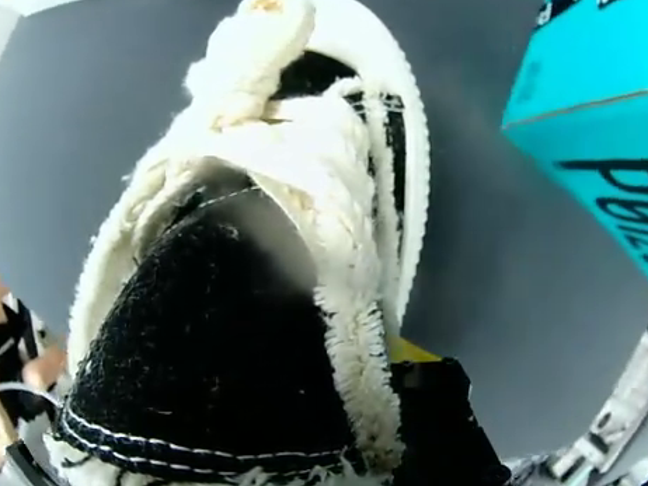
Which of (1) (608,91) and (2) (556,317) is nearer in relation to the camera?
(1) (608,91)

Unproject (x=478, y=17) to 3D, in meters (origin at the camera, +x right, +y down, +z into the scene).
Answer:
(0.127, -0.199, 0.178)

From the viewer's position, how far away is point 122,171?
206 mm

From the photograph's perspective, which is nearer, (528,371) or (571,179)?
(571,179)

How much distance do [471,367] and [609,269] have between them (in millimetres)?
206

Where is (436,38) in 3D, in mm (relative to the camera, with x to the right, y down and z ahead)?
(85, -166, 186)

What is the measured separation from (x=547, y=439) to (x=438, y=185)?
0.412 metres

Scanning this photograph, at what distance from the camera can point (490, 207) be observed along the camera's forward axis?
8.38 inches

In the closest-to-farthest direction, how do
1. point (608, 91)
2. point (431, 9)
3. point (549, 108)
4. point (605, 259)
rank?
point (608, 91) < point (549, 108) < point (431, 9) < point (605, 259)

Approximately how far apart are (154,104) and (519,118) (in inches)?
11.37

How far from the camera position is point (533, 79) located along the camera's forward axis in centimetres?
16.5

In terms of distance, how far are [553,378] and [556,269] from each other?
14.7 cm

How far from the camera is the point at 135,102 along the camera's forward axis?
195mm

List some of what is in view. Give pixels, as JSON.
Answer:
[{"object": "shoebox", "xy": [626, 107]}, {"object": "shoe", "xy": [247, 314]}]

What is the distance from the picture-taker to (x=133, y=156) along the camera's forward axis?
0.204 m

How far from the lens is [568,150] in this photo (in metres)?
0.152

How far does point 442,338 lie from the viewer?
232 mm

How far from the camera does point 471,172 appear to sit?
8.19 inches
